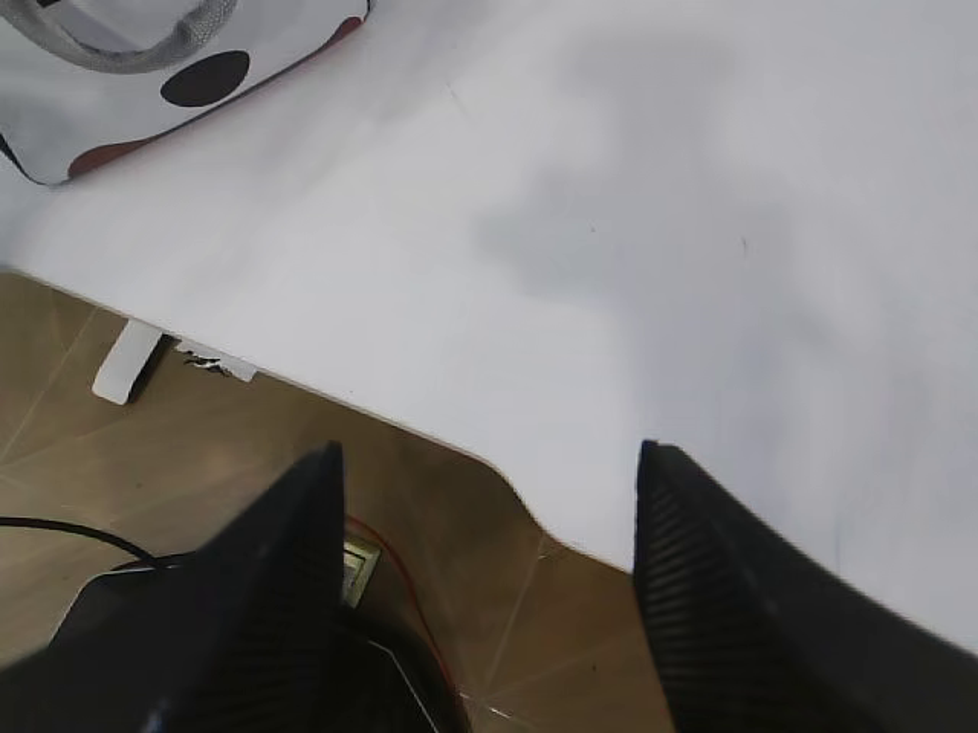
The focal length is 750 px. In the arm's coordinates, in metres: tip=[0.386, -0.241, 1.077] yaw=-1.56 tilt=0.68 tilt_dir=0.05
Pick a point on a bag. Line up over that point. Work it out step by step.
Bag: at (93, 87)
Spot straight below the gripper: (495, 524)
Gap right in the image ≈ -0.212 m
Gap up in the image ≈ 0.227 m
Image right, in the arm's axes = (cos(yaw), sin(yaw)) = (cos(-1.56), sin(-1.56)) = (0.011, -1.000)
Image up, in the arm's axes = (-sin(yaw), cos(yaw)) = (1.000, 0.011)
Move = gap right × image right + gap up × image up = -0.212 × (0.011, -1.000) + 0.227 × (1.000, 0.011) = (0.225, 0.214) m
Goal = tip + move = (0.386, -0.241) + (0.225, 0.214) = (0.611, -0.027) m
Distance to move = √(0.225² + 0.214²) = 0.311 m
Lined up already (within 0.02 m)? 0.311 ≥ 0.02, so no
